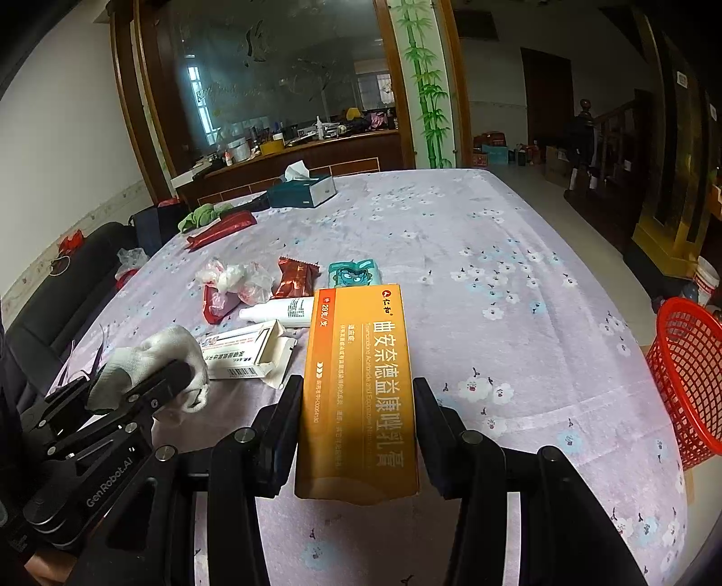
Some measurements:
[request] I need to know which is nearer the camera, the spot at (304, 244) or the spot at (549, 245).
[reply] the spot at (549, 245)
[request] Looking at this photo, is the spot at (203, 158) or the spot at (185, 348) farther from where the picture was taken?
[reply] the spot at (203, 158)
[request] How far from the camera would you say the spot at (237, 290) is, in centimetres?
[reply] 30.1 cm
